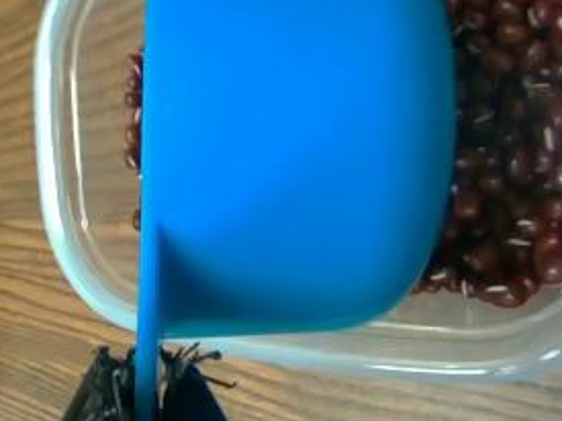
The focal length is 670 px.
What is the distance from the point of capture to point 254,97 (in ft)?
0.311

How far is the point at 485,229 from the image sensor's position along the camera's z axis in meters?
0.162

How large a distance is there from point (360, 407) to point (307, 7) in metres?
0.167

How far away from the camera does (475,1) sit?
0.160m

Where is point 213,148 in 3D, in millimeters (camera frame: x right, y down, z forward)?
(-10, -9, 93)

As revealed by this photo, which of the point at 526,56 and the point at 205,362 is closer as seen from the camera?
the point at 526,56

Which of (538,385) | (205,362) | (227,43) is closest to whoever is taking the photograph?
(227,43)

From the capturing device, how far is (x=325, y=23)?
0.327ft

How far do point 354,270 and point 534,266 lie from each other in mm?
63

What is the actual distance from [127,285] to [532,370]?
0.364 feet

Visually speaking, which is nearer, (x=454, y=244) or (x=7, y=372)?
(x=454, y=244)

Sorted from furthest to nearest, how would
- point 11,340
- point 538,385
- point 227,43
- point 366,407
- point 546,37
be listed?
point 11,340 > point 366,407 > point 538,385 > point 546,37 > point 227,43

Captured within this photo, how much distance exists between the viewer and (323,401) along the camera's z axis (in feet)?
0.792

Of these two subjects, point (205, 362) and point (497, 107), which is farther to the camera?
point (205, 362)

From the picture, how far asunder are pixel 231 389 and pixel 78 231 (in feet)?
0.318

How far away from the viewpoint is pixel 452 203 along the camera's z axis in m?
0.168

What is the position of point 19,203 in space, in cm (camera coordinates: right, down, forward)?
(-13.1, -0.3, 31.7)

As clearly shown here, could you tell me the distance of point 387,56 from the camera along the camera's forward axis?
102mm

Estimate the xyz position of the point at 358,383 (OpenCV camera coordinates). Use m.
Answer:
(0.024, 0.057, 0.234)

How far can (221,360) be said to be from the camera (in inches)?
10.29

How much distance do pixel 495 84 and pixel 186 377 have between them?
0.355ft

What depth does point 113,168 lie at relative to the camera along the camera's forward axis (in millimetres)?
212

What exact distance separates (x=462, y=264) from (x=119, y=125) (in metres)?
0.114
